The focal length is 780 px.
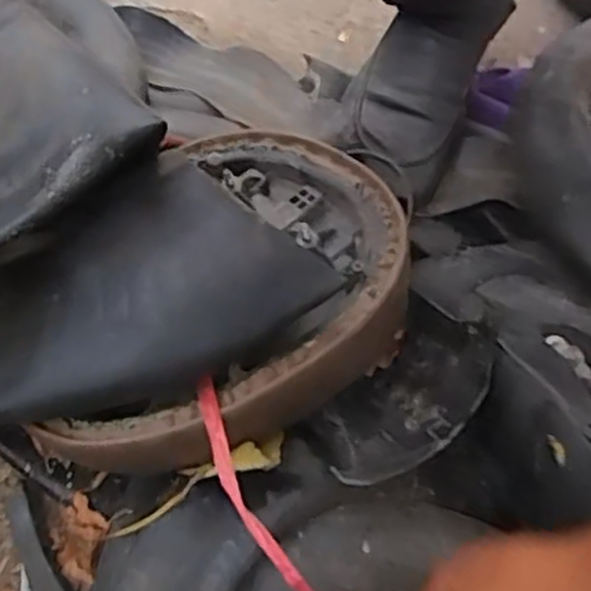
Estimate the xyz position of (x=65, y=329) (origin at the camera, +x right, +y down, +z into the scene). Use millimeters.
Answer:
(-132, 19, 433)

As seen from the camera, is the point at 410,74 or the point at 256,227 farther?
the point at 410,74

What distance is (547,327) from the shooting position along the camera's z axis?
535 millimetres

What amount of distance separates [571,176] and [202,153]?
25.9cm

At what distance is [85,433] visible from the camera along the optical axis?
1.486ft

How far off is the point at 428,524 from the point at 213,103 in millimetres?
396

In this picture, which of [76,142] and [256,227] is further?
[256,227]

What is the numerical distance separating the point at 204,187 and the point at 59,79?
0.098 m

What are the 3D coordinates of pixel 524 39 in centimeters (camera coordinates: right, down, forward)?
(21.5, -24.5, 78.9)

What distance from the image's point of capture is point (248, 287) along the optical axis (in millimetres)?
432

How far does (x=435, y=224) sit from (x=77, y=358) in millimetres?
339

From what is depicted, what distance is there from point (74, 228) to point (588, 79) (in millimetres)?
421

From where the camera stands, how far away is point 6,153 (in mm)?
392

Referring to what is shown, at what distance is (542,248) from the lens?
1.890ft

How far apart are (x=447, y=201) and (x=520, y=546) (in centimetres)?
37.9

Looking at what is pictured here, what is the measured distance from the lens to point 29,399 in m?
0.431

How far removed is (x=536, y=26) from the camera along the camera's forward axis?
2.625 feet

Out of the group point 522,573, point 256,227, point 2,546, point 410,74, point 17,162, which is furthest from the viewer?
point 410,74

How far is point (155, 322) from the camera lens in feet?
1.378

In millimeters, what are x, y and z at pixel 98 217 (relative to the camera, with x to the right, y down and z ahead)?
(-115, -45, 444)

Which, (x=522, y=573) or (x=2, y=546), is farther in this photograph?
(x=2, y=546)

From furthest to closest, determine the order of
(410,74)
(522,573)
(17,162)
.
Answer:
(410,74) → (17,162) → (522,573)

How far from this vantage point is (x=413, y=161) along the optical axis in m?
0.658
